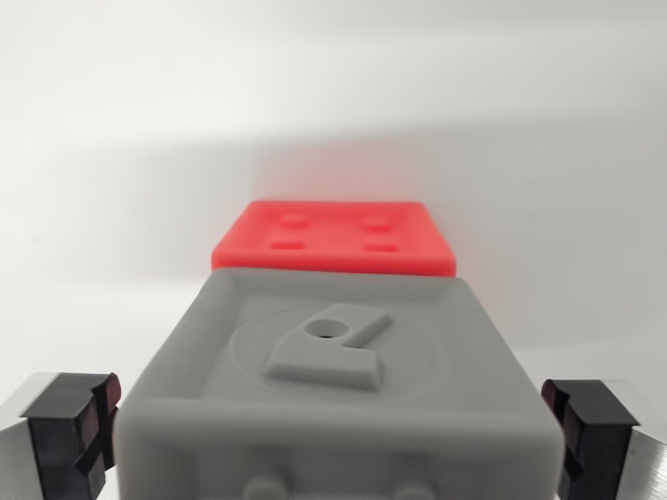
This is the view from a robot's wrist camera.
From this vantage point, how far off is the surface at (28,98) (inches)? 6 in
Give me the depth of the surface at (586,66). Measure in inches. 6 in
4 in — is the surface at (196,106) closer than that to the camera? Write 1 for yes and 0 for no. 0
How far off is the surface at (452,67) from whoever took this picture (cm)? 15 cm
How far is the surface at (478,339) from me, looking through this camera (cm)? 9 cm
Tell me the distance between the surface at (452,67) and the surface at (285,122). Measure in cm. 5 cm
